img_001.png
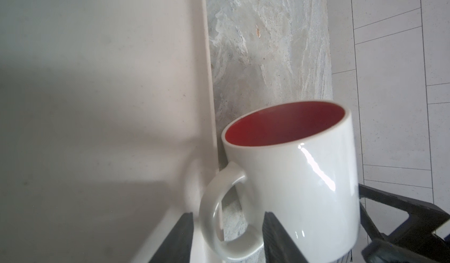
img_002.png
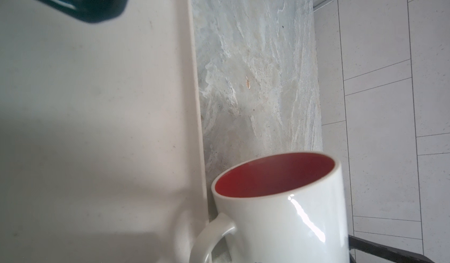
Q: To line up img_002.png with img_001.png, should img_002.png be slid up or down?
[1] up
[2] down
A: [1] up
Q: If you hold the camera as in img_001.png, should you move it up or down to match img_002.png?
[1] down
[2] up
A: [2] up
